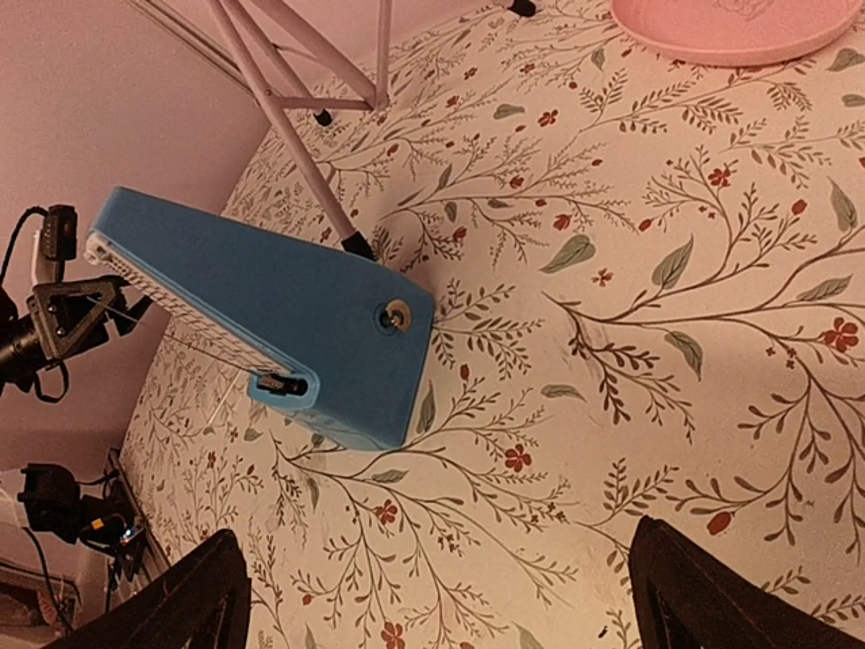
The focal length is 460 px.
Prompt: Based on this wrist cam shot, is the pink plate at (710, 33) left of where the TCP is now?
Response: No.

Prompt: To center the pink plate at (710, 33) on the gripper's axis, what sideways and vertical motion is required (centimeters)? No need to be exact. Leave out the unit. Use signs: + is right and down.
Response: 19, -17

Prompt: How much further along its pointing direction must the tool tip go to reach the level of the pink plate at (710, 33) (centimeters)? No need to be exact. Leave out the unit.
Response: 23

